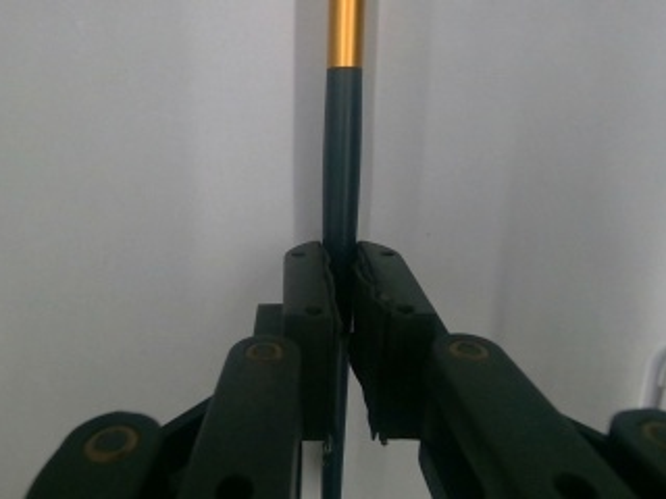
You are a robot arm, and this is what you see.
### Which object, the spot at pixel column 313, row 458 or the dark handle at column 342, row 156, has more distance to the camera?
the spot at pixel column 313, row 458

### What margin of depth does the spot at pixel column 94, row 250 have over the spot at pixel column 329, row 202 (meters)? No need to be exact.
0.02 meters

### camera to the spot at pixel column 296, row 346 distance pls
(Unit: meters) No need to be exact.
0.07 meters

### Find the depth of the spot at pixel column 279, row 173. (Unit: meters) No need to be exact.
0.11 meters

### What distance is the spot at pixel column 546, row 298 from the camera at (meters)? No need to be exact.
0.13 meters

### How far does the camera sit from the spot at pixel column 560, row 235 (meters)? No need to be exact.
0.12 meters

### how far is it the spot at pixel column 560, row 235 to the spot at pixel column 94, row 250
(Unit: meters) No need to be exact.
0.12 meters

